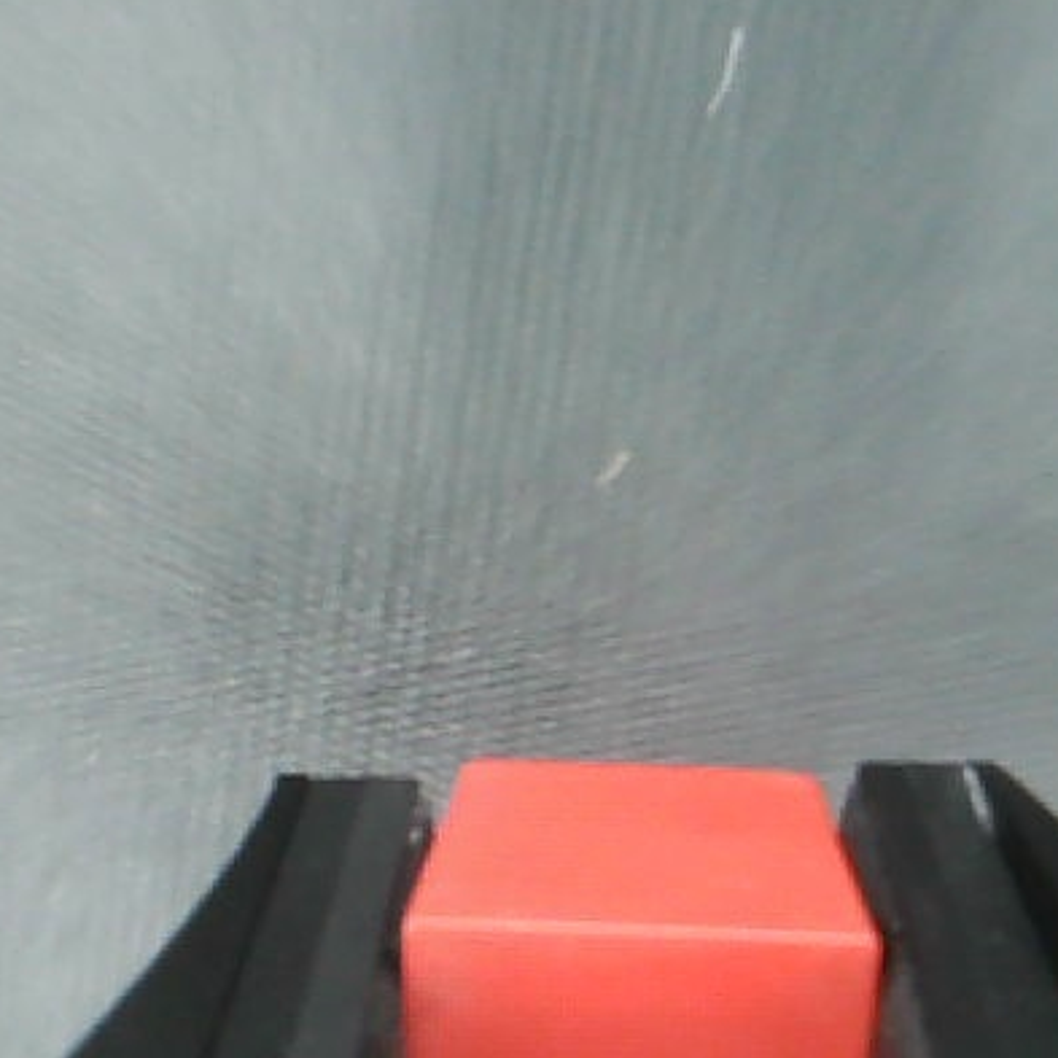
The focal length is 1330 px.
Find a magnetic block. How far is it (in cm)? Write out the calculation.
Position in the image: (642, 946)
Edge pixels: (405, 974), (878, 974)
Size in pixels = 878 - 405 = 473 px
Real size ≈ 3.2 cm
Distance from the camera = focal length · real size / size in pixels = 1330 · 3.2 / 473 = 9.0 cm
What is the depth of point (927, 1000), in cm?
8.3
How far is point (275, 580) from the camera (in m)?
0.157
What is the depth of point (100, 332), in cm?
15.3
